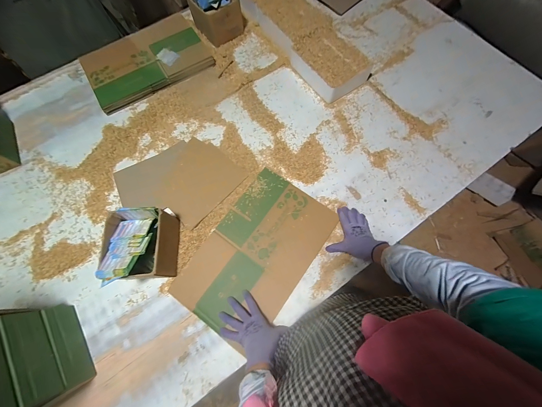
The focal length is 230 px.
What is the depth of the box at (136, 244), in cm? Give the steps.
Edges: (101, 246), (179, 246)
True size ~ 19.8 cm
Size in the image = 179 - 101 = 78 px
Depth = focal length * true size / size in the image = 230 * 19.8 / 78 = 58.4 cm
